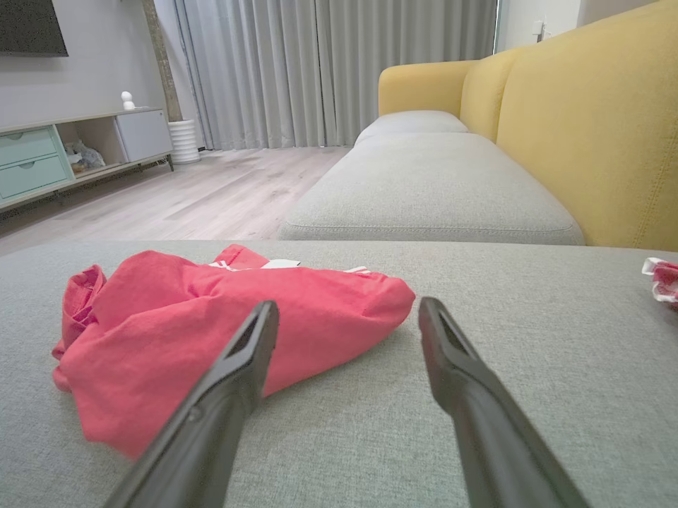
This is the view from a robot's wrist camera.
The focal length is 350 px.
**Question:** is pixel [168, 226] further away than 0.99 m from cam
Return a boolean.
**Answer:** True

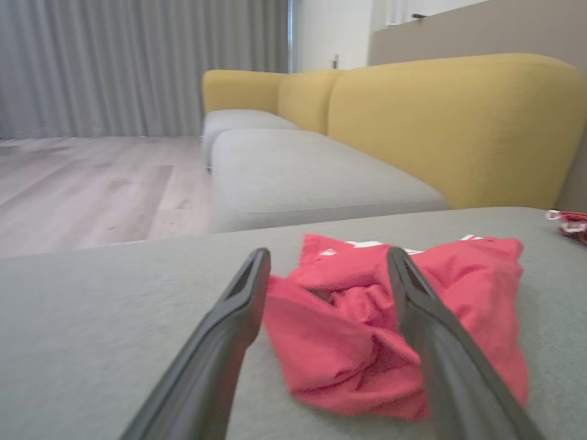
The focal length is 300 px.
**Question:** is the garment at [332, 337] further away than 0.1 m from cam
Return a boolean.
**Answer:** True

